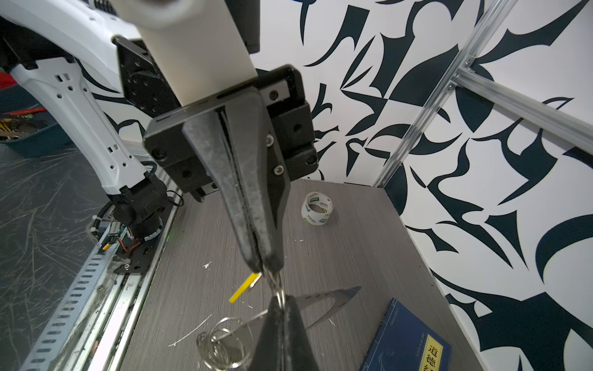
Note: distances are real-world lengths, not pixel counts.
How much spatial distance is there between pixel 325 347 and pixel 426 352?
0.215m

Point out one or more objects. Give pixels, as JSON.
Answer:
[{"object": "keyring", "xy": [276, 284]}, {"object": "keys", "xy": [246, 287]}, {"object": "tape roll", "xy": [317, 209]}]

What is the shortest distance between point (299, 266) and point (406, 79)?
23.52 inches

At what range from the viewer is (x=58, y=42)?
0.253 meters

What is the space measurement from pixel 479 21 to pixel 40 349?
1.111 m

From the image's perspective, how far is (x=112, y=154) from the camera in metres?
0.347

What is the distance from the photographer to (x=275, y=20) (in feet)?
1.665

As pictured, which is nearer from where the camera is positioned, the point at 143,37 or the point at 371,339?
the point at 143,37

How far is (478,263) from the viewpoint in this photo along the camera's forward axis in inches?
20.08

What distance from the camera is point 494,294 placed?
1.554 feet

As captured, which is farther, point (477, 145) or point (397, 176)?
point (397, 176)

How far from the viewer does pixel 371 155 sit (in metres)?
0.797

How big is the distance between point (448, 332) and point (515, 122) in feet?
1.559

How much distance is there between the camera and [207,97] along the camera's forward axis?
12.6cm

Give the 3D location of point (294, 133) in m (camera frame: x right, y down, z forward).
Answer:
(0.008, -0.035, 0.143)

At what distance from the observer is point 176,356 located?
35.2 cm

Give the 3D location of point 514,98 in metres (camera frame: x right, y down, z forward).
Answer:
(0.502, -0.182, 0.450)

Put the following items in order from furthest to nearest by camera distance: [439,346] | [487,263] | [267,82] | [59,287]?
[487,263] > [439,346] > [59,287] > [267,82]
